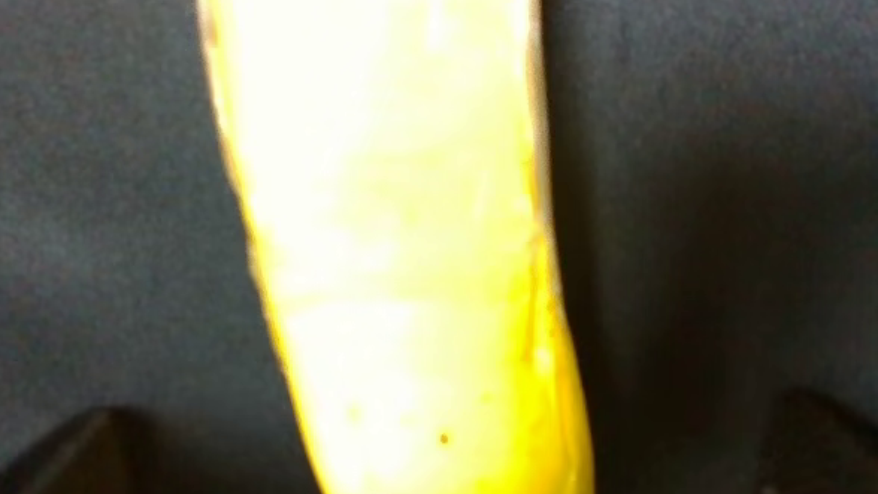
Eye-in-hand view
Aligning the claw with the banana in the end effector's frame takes 0.003 metres left and 0.029 metres up.
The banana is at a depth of 0.091 metres.
